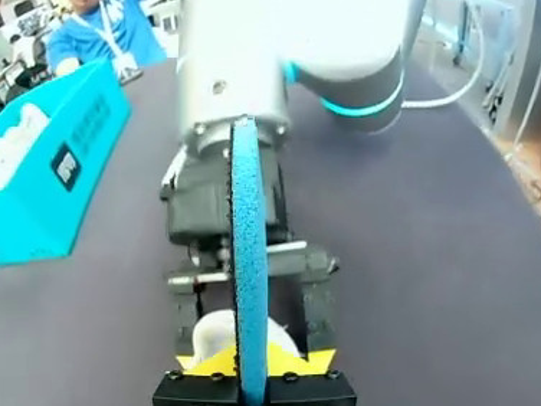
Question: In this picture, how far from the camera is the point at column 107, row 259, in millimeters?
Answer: approximately 332 mm

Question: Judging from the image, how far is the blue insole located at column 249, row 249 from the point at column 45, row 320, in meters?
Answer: approximately 0.363 m

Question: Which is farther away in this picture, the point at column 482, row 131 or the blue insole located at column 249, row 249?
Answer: the point at column 482, row 131

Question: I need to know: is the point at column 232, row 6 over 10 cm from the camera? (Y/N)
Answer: Y

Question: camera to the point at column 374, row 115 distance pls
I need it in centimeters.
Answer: approximately 29.7 cm

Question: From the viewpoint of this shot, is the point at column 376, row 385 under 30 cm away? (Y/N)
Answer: Y

